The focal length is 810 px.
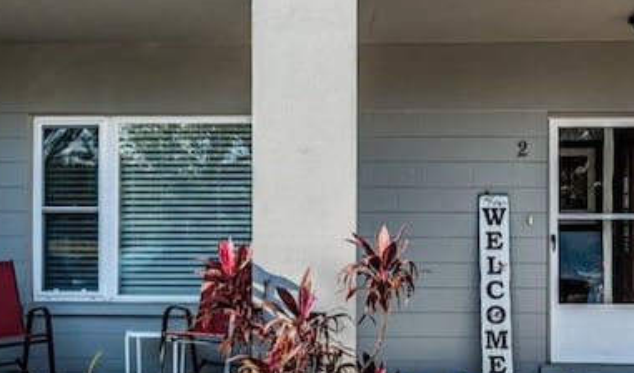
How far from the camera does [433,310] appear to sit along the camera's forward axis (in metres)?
5.80

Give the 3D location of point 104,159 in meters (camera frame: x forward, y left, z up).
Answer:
(5.95, 1.57, 0.20)

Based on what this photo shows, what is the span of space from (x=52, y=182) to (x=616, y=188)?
13.5 feet

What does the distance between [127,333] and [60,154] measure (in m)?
1.48

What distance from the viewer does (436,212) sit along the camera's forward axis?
5.82 m

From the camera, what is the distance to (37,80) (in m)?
5.88

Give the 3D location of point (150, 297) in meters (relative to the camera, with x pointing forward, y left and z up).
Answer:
(5.93, 1.23, -0.81)

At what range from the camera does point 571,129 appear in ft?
19.3

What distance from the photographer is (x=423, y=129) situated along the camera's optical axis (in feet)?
19.1

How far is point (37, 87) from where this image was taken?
5.88m

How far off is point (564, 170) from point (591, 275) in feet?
2.55

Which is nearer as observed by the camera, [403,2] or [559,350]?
[403,2]

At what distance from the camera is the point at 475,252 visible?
5.80 metres

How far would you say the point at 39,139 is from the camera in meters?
5.96

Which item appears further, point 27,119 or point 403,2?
point 27,119

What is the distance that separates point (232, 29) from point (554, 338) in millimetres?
3136

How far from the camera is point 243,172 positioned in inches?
236

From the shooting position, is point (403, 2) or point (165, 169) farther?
point (165, 169)

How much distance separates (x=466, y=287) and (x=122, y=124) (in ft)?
9.09

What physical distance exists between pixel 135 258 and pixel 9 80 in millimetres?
1592

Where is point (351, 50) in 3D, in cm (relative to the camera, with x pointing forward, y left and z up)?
(415, -18, 69)
